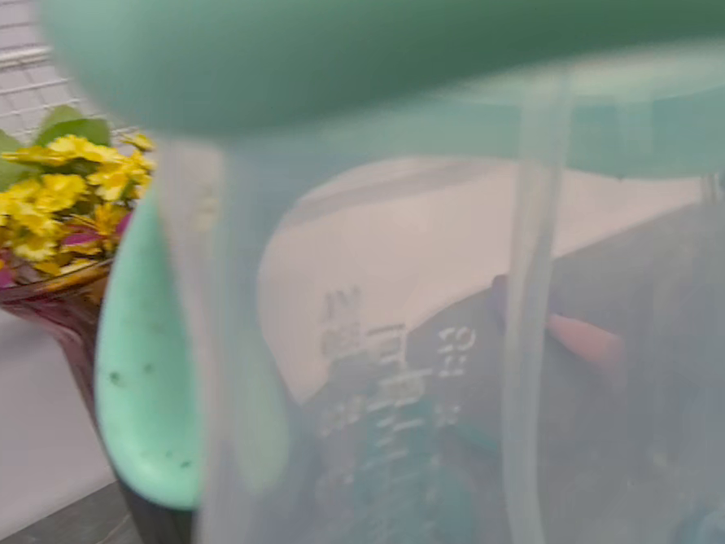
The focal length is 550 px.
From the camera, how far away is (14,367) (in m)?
0.534

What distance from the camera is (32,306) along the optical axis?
0.348 meters

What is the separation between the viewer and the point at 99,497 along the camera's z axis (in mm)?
531

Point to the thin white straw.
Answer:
[532, 407]

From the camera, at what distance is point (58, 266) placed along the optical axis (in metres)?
0.348

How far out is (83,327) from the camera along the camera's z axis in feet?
1.178

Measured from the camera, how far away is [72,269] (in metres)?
0.348

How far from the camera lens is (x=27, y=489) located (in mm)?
557

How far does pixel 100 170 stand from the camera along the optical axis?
13.82 inches
